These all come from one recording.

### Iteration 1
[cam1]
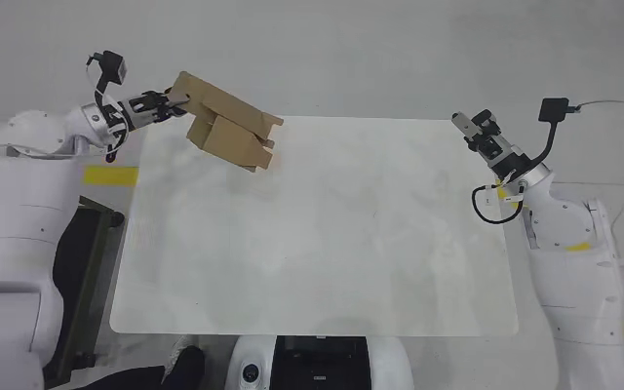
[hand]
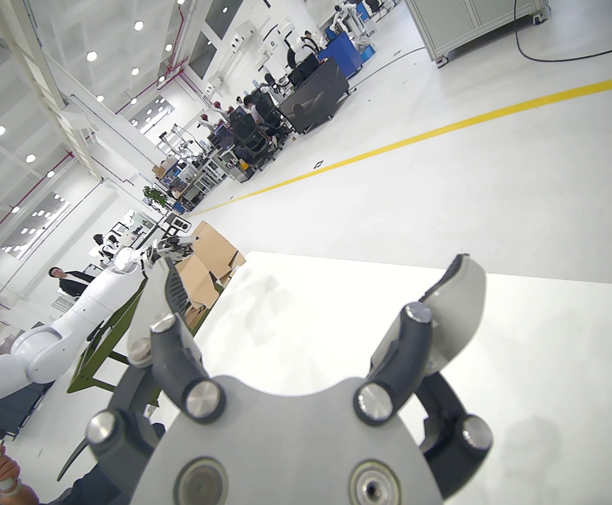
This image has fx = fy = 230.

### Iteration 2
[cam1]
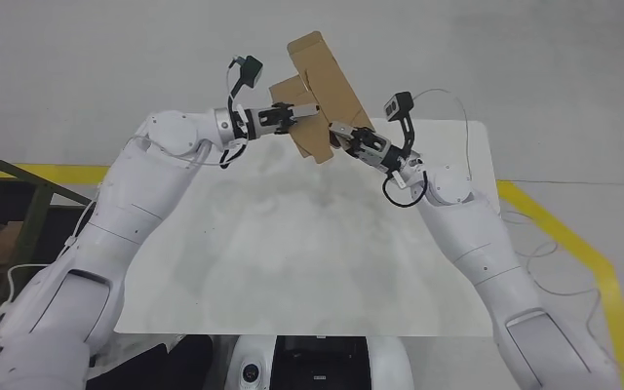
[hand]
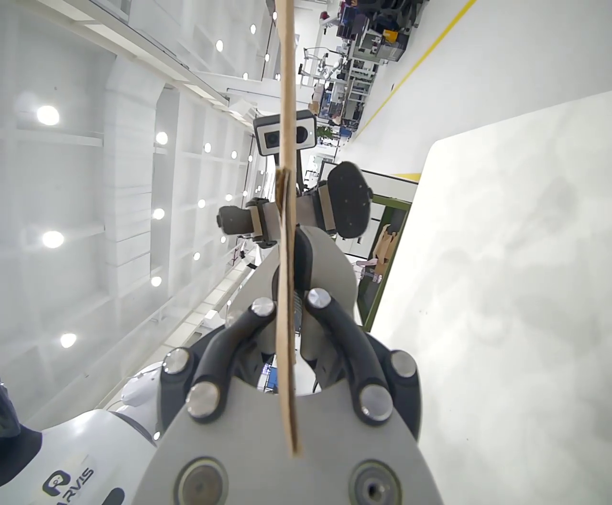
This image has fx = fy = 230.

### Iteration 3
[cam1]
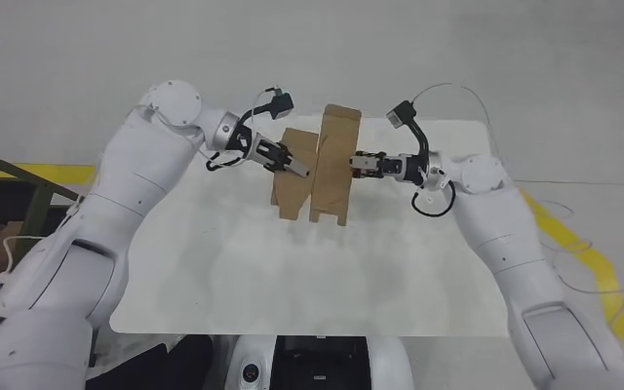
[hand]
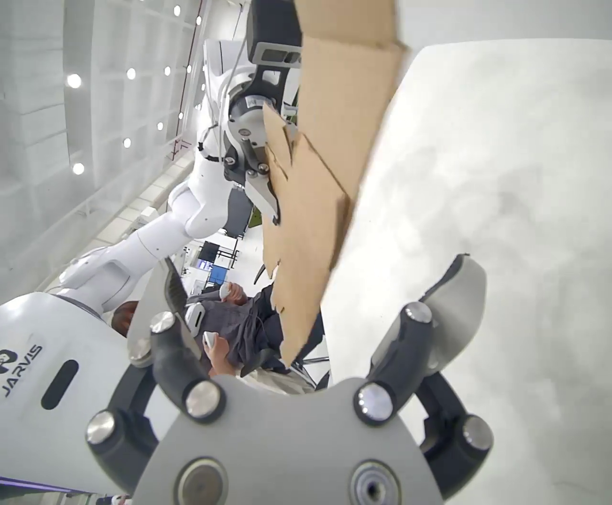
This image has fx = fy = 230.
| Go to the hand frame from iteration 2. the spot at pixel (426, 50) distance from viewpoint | 2.23 m |
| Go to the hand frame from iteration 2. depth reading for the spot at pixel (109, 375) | 4.21 m |
